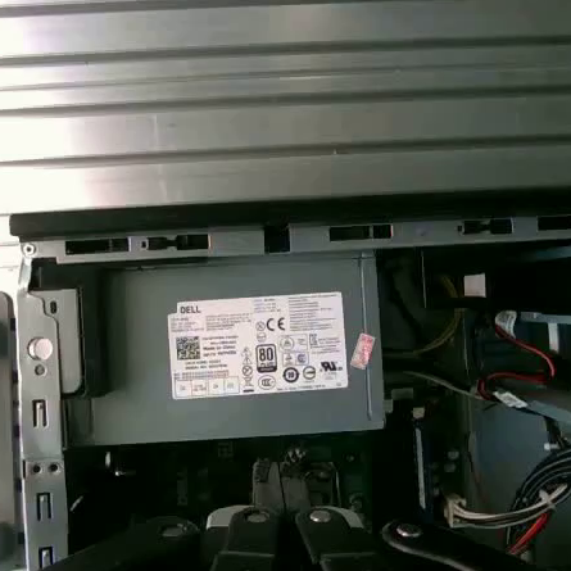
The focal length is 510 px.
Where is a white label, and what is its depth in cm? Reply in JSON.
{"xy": [264, 344], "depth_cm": 22.4}
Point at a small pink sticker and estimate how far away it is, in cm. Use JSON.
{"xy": [361, 354], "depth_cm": 22.5}
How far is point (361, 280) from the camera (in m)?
0.226
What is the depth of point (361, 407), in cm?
22.5
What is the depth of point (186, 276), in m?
0.224
